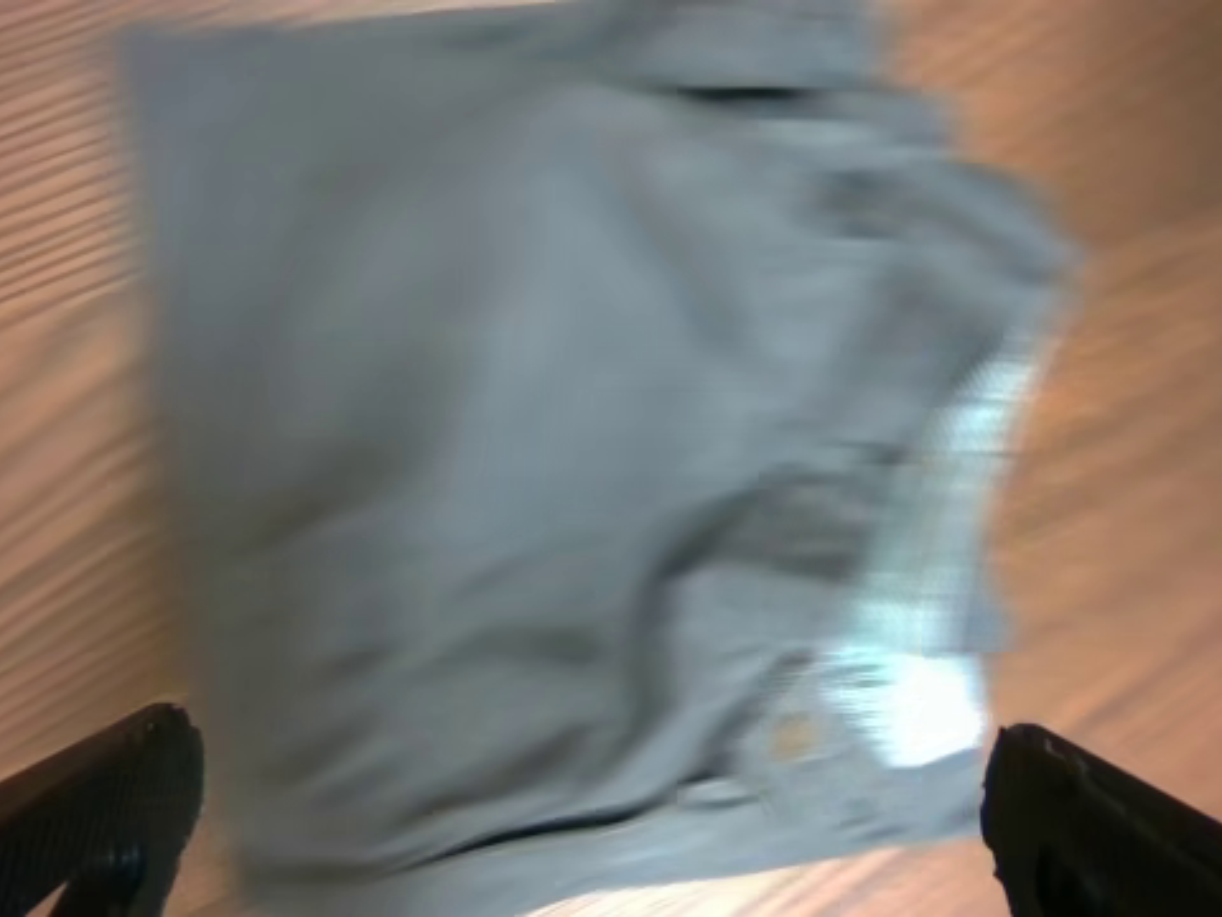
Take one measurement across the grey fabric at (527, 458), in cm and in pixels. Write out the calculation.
Real size ~ 25.9 cm
Endpoints: (169, 482), (929, 433)
Apparent size = sqrt((929 - 169)**2 + (482 - 433)**2) = 762 px
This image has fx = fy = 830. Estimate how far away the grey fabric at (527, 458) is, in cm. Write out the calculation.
Depth = focal length * real size / apparent size = 830 * 25.9 / 762 = 28.2 cm
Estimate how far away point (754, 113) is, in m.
0.270
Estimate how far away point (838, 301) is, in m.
0.287
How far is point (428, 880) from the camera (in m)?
0.294
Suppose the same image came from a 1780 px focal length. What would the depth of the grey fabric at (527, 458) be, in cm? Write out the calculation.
Depth = focal length * real size / apparent size = 1780 * 25.9 / 762 = 60.5 cm
